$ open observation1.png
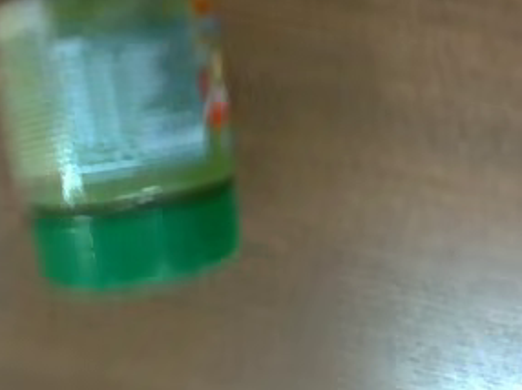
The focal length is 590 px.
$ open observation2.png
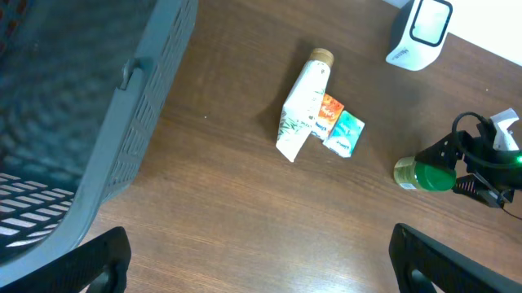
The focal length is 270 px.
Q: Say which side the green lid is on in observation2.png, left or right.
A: right
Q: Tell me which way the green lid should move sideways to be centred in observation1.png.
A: right
